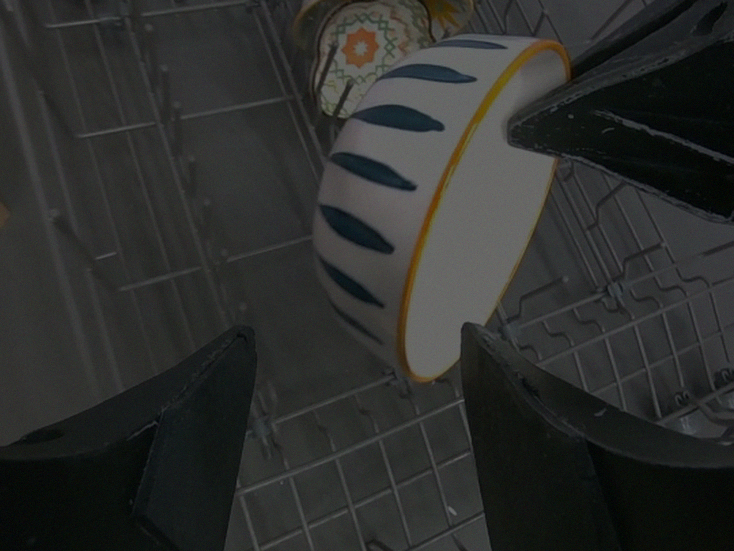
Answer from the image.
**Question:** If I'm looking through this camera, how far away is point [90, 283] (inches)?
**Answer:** 14.0

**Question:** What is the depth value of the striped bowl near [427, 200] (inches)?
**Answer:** 4.7

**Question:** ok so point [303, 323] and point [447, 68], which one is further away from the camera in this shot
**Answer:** point [303, 323]

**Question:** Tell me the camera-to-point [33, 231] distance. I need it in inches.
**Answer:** 14.0

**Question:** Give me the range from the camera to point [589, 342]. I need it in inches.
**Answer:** 16.3

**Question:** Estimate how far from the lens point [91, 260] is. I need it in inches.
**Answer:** 14.1

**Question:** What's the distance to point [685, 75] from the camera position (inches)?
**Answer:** 5.7

